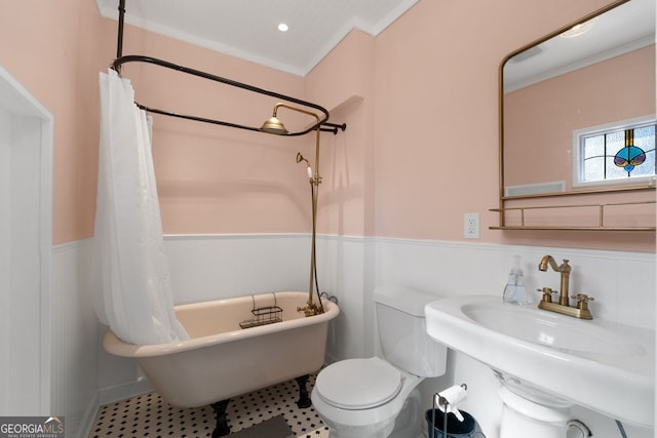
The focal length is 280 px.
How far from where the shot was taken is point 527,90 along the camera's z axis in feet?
3.89

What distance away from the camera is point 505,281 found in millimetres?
1247

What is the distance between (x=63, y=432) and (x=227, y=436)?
0.72m

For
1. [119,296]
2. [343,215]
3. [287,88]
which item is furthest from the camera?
[287,88]

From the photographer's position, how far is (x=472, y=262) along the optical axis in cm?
137

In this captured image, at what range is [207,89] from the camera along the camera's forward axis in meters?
2.20

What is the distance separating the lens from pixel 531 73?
1169 mm

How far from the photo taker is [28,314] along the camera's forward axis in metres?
1.00

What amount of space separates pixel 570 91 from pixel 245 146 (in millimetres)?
2066

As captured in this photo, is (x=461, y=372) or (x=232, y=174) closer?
(x=461, y=372)

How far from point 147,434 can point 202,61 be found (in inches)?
99.3

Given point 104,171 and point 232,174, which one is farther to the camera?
point 232,174

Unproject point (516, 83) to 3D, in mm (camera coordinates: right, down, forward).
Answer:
(826, -594, 1215)

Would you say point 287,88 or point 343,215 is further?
point 287,88

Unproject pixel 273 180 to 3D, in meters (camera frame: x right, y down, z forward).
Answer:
(-0.49, -0.35, 2.47)

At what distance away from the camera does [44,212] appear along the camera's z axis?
3.39 ft

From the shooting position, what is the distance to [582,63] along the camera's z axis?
1039 millimetres

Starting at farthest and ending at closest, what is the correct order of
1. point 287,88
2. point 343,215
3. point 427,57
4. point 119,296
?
point 287,88
point 343,215
point 427,57
point 119,296

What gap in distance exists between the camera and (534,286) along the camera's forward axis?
3.79ft

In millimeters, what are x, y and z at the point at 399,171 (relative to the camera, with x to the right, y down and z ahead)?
(466, -309, 1812)

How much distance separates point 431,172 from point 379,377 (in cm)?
112

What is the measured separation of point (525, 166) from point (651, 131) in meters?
0.36

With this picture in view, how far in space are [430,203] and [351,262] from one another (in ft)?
2.41
